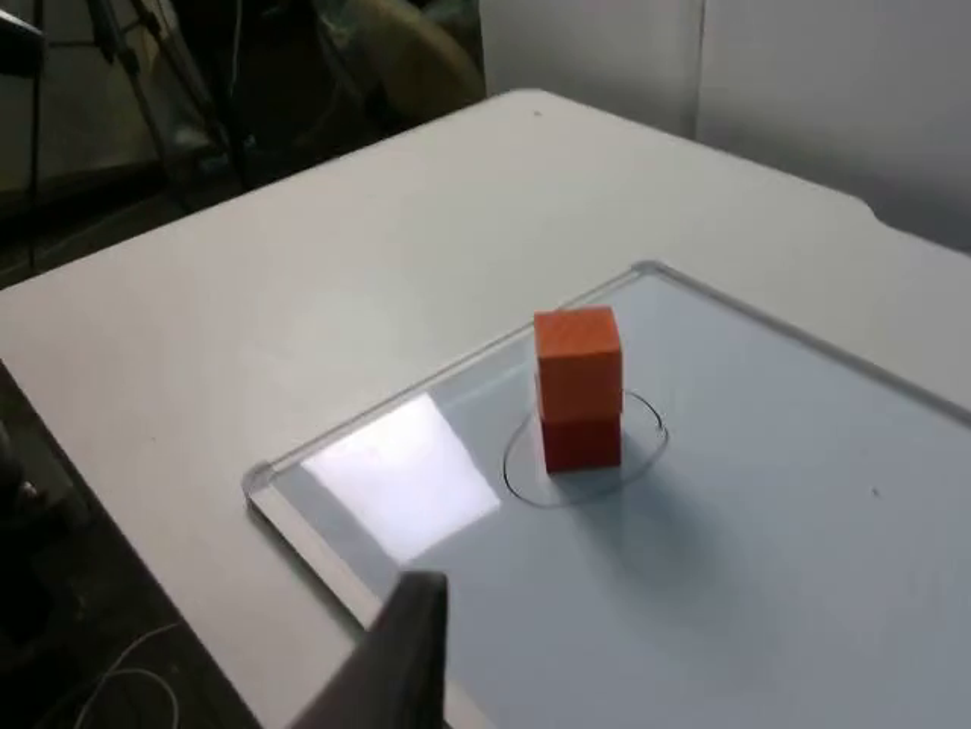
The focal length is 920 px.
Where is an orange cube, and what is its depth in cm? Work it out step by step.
Position in the image: (578, 340)
Endpoints: (576, 309), (581, 420)
Apparent span = sqrt((581 - 576)^2 + (420 - 309)^2) = 111 px
Actual span ≈ 6.8 cm
Depth = focal length * actual span / apparent span = 920 * 6.8 / 111 = 56.4 cm
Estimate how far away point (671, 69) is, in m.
1.04
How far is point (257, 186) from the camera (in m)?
2.85
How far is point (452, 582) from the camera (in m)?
0.54
